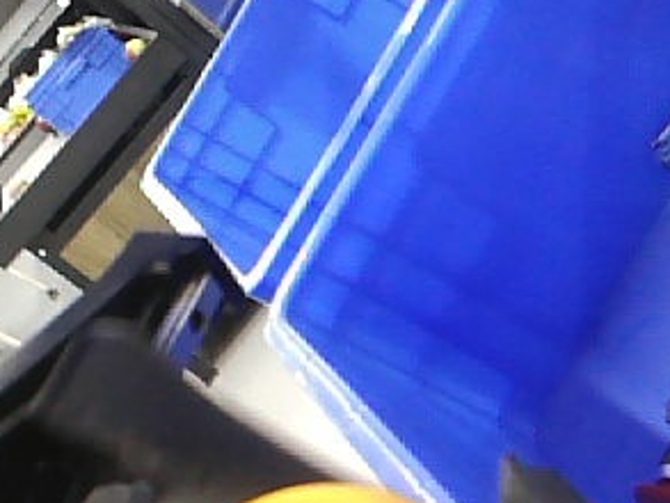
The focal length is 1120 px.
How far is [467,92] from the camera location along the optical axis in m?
0.54

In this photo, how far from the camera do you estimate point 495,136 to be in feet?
1.79

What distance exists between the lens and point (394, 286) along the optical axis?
1.793ft

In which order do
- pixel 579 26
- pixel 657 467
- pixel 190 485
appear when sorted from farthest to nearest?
pixel 579 26
pixel 657 467
pixel 190 485

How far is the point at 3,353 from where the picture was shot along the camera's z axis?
0.20 m

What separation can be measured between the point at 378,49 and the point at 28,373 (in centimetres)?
81.7

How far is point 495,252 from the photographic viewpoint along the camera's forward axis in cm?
55.7

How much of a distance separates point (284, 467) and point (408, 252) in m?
0.38

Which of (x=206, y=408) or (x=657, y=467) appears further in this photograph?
(x=657, y=467)

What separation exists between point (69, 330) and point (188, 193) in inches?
30.03

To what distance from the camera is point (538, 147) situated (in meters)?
0.55

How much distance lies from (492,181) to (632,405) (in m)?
0.12

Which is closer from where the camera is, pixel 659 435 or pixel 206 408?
pixel 206 408

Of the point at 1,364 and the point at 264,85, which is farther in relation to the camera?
the point at 264,85

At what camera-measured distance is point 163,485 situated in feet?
0.56

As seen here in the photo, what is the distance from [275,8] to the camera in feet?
3.10

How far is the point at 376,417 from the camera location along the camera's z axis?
0.41 metres

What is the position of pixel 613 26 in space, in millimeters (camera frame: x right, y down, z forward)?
(136, -110, 549)

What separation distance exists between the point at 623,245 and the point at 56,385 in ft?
1.44

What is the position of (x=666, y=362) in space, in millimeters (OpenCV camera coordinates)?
(151, 51, 514)

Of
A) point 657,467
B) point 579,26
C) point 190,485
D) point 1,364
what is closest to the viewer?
point 190,485

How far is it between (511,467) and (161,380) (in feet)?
0.24

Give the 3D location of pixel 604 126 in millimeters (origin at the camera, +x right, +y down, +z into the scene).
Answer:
(134, -62, 559)
